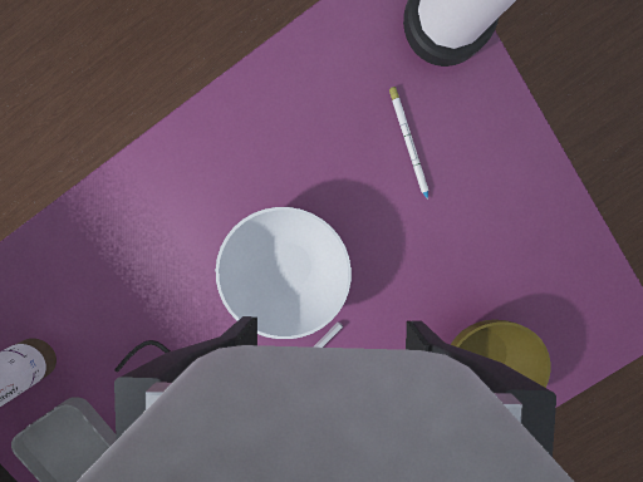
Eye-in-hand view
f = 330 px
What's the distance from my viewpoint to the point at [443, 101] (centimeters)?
34.5 centimeters

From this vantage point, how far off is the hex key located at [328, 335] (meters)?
0.372 meters

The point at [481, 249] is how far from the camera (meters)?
0.367 meters

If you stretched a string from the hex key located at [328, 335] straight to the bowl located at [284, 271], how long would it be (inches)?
3.5 inches

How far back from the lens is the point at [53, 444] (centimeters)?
39.3 centimeters

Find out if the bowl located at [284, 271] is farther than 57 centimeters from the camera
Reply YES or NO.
NO

